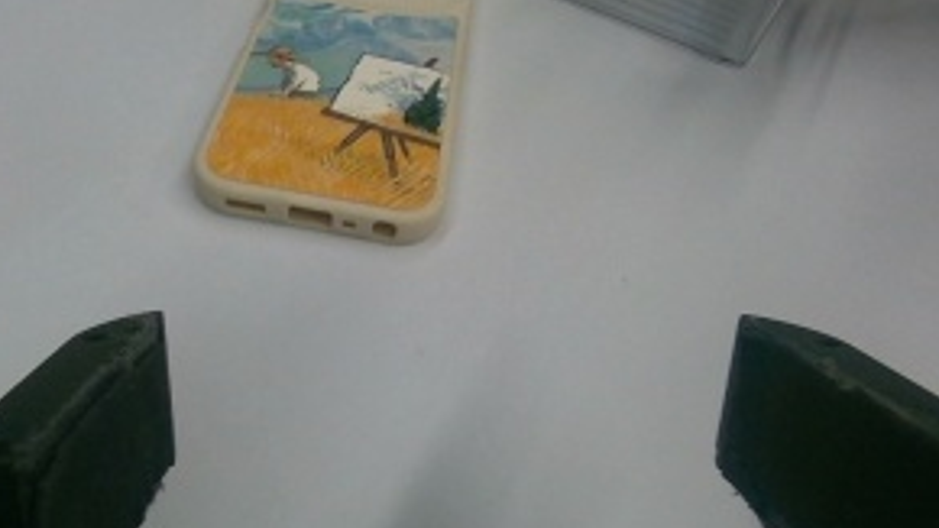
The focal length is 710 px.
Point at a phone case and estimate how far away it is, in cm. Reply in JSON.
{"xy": [325, 153], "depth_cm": 22.3}
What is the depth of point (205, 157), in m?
0.218
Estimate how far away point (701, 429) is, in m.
0.196
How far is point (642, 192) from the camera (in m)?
0.250
